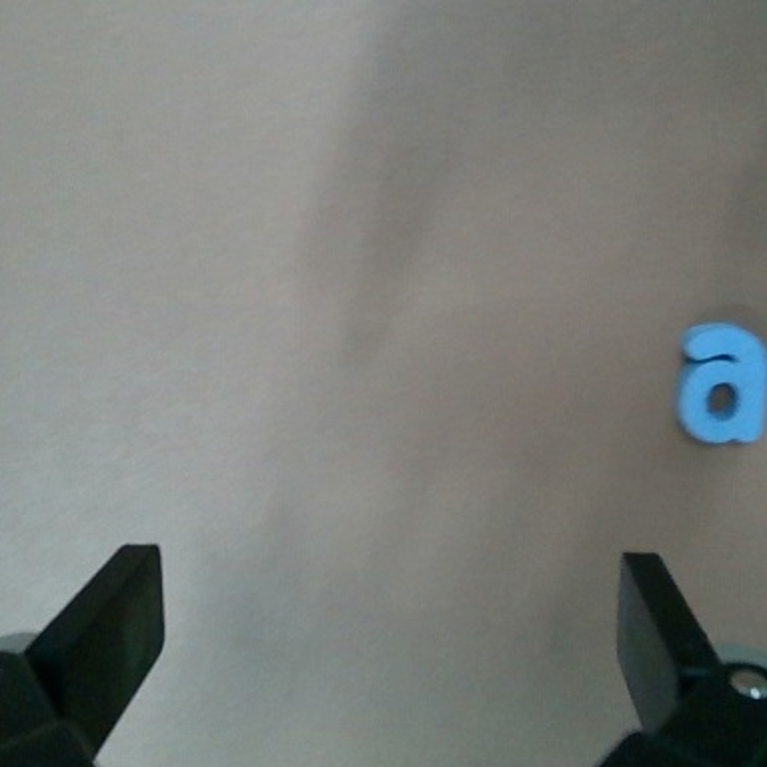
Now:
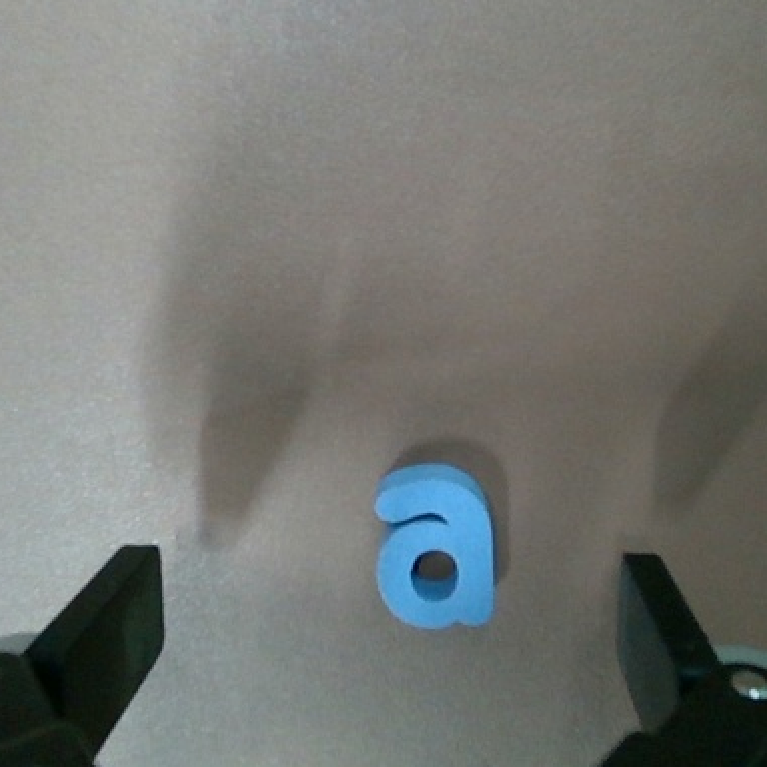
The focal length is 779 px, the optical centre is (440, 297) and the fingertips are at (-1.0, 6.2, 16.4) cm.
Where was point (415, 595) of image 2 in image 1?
[707, 419]
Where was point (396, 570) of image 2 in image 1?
[697, 398]
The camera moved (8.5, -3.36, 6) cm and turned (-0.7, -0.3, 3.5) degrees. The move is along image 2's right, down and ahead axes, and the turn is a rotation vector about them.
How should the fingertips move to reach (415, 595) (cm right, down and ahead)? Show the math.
In image 1: (707, 419)
Lens distortion: small
With the camera's turn undone = (707, 419) rotated by (0.7, 0.3, -3.5) degrees = (718, 393)
Shift in x = 718 − 415 = 303 px
Pixels from centre = 718 − 440 = 278 px
Depth = (focal length × move right − pixels from centre × move ahead) ÷ shift = (779 × 8.5 − 278 × 6) ÷ 303 = (6621.5 − 1668) ÷ 303 = 4953.5 ÷ 303 = 16.3 cm
Right of the camera = (x − centre x) × depth ÷ focal length = (415 − 440) × 16.3 ÷ 779 = -0.5 cm
Down from the camera = (y − centre y) × depth ÷ focal length = (595 − 297) × 16.3 ÷ 779 = 6.2 cm
From the fingertips = (right, down, depth) − fingertips = (-0.5, 6.2, 16.3) − (-1.0, 6.2, 16.4) = (0.5, 0.0, -0.1) cm
Between the fingers? yes
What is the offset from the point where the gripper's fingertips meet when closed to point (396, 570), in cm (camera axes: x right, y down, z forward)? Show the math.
In image 1: (697, 398)
Lens distortion: small
With the camera's turn undone = (697, 398) rotated by (0.7, 0.3, -3.5) degrees = (707, 373)
Shift in x = 707 − 396 = 311 px
Pixels from centre = 707 − 440 = 267 px
Depth = (focal length × move right − pixels from centre × move ahead) ÷ shift = (779 × 8.5 − 267 × 6) ÷ 311 = (6621.5 − 1602) ÷ 311 = 5019.5 ÷ 311 = 16.1 cm
Right of the camera = (x − centre x) × depth ÷ focal length = (396 − 440) × 16.1 ÷ 779 = -0.9 cm
Down from the camera = (y − centre y) × depth ÷ focal length = (570 − 297) × 16.1 ÷ 779 = 5.6 cm
From the fingertips = (right, down, depth) − fingertips = (-0.9, 5.6, 16.1) − (-1.0, 6.2, 16.4) = (0.1, -0.6, -0.3) cm
Between the fingers? yes
